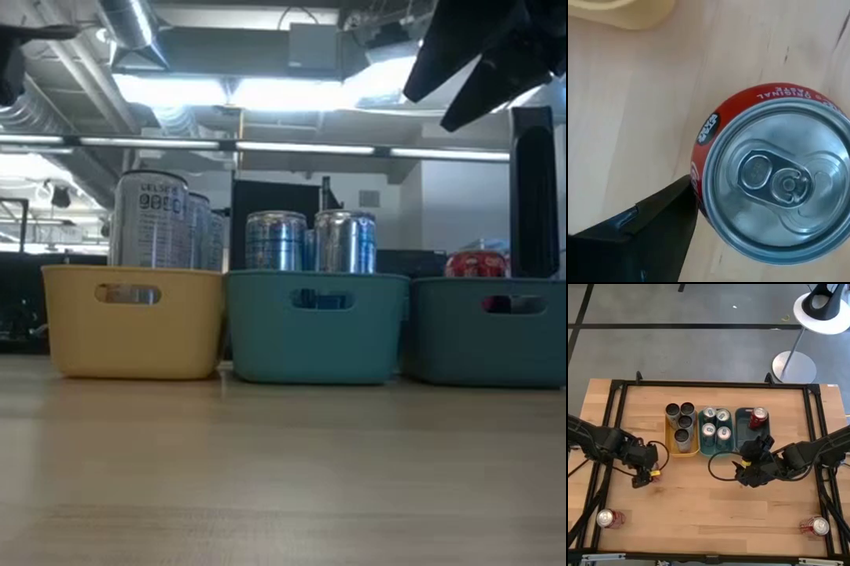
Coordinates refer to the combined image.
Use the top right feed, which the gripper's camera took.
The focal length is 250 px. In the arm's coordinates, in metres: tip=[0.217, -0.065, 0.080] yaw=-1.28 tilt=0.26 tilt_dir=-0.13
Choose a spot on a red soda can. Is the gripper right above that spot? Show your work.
Red soda can: at (783, 184)
Going straight down, the gripper lands at: (766, 187)
Offset right in the image ≈ 0.001 m
Offset up in the image ≈ 0.008 m
Image right, in the arm's axes = (cos(yaw), sin(yaw)) = (cos(-1.28), sin(-1.28)) = (0.287, -0.958)
Image up, in the arm's axes = (-sin(yaw), cos(yaw)) = (0.958, 0.287)
Move = offset right × image right + offset up × image up = 0.001 × (0.287, -0.958) + 0.008 × (0.958, 0.287) = (0.008, 0.001) m
New position = tip + move = (0.217, -0.065) + (0.008, 0.001) = (0.225, -0.064) m
Distance to move = √(0.008² + 0.001²) = 0.008 m
Lined up (within 0.02 m)? 0.008 < 0.02, so yes
